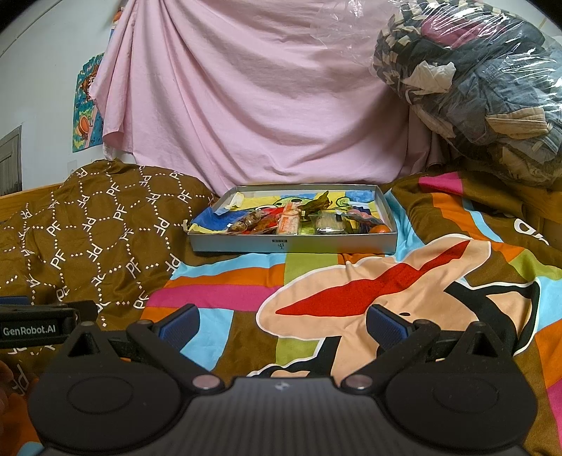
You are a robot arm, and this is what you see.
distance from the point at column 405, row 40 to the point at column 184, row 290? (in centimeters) 57.5
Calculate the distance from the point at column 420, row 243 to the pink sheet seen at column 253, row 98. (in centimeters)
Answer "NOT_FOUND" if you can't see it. 52.4
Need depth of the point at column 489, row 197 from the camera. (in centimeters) 35.8
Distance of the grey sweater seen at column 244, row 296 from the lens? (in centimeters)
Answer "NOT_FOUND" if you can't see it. NOT_FOUND
